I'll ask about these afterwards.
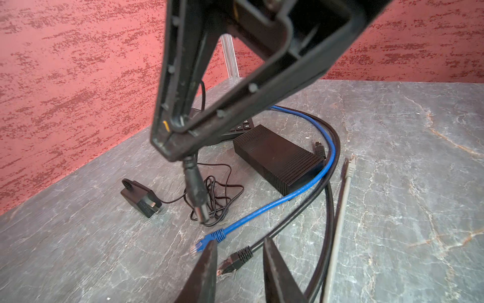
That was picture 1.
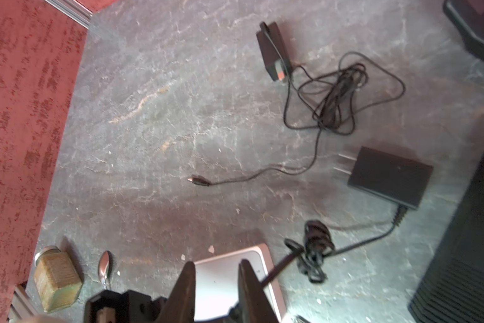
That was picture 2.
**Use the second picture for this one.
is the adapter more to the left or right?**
Right.

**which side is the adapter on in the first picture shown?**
Left.

